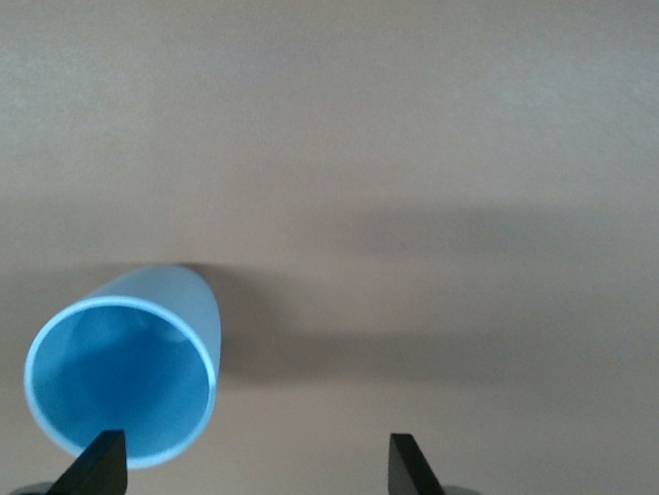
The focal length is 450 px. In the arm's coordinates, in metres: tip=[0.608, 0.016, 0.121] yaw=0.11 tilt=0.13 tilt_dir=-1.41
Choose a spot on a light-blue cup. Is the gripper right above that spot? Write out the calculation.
Light-blue cup: at (124, 359)
Where the gripper would land: (270, 325)
Error right in the image ≈ -0.086 m
Error up in the image ≈ -0.010 m
Image right, in the arm's axes = (cos(yaw), sin(yaw)) = (cos(0.11), sin(0.11)) = (0.994, 0.110)
Image up, in the arm's axes = (-sin(yaw), cos(yaw)) = (-0.110, 0.994)
Move = error right * image right + error up * image up = -0.086 * (0.994, 0.110) + (-0.010) * (-0.110, 0.994) = (-0.084, -0.019) m
Target = tip + move = (0.608, 0.016) + (-0.084, -0.019) = (0.524, -0.003) m
Distance to move = sqrt((-0.084)^2 + (-0.019)^2) = 0.086 m
Lined up (within 0.02 m)? 0.086 >= 0.02, so no
